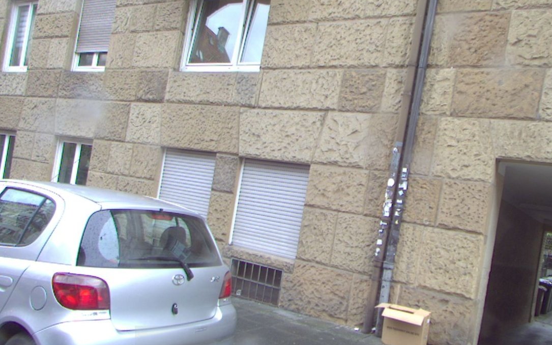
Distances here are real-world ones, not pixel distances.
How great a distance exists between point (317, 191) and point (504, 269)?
5021 mm

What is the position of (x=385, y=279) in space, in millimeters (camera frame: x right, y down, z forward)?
(1425, 1340, 6346)

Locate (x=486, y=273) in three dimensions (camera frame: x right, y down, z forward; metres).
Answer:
(2.67, 1.22, 6.07)

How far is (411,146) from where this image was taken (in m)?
6.44

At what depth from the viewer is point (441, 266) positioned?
19.8 ft

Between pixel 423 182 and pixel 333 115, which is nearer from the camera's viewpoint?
pixel 423 182

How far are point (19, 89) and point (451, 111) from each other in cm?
1041

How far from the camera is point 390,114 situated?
6788 mm

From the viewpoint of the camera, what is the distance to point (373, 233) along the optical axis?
6713 mm

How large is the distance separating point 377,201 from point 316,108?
1.71 metres

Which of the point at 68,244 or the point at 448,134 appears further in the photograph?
the point at 448,134

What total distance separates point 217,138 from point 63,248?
5.58 metres

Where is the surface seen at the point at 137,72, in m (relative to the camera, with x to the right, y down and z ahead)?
(-2.62, -1.83, 10.18)

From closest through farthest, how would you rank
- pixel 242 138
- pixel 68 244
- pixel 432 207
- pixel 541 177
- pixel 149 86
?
1. pixel 68 244
2. pixel 432 207
3. pixel 541 177
4. pixel 242 138
5. pixel 149 86

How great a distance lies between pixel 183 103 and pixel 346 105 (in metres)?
3.34

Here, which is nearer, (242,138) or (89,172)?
(242,138)

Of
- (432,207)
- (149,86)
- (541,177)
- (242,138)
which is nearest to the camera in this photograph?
(432,207)

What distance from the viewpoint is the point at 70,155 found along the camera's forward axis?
12011mm

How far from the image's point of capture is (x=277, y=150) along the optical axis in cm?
786

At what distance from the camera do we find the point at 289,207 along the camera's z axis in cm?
775

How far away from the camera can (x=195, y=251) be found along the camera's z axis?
4.20 meters

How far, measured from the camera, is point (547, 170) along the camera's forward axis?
20.2ft

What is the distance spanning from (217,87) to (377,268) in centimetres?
422
